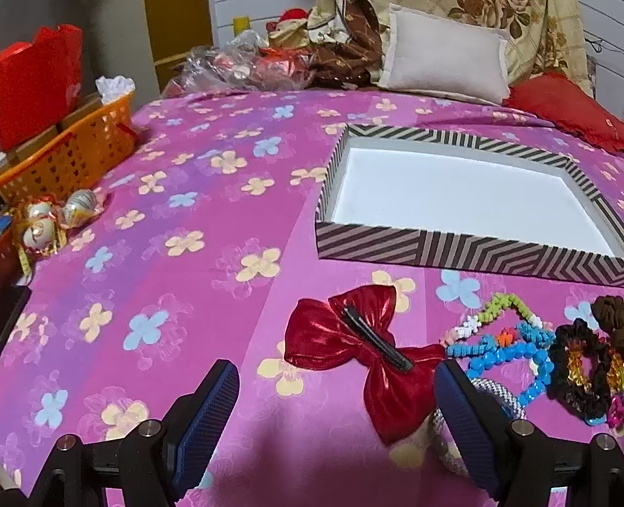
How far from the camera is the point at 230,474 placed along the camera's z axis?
134mm

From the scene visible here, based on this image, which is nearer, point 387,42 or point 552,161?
point 552,161

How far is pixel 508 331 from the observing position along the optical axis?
0.174 metres

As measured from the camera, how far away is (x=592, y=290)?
19.6 centimetres

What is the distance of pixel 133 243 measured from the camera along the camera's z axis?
0.296m

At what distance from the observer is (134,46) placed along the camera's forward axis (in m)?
1.080

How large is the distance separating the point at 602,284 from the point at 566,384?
0.142m

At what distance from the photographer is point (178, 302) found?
0.752 feet

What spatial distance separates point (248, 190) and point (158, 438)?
305mm

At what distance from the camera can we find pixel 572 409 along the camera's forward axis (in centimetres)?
13.0

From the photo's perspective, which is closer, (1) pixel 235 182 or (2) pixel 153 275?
(2) pixel 153 275

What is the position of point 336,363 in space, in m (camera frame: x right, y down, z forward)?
(0.014, 0.065, 0.179)

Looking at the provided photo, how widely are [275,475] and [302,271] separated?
0.149m

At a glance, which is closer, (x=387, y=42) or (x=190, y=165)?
(x=190, y=165)

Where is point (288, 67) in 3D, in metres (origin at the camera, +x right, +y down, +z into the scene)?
(-0.078, -0.548, 0.813)

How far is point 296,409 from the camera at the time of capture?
161mm

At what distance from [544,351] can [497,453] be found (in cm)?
14.7

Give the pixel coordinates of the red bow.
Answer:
(366,352)
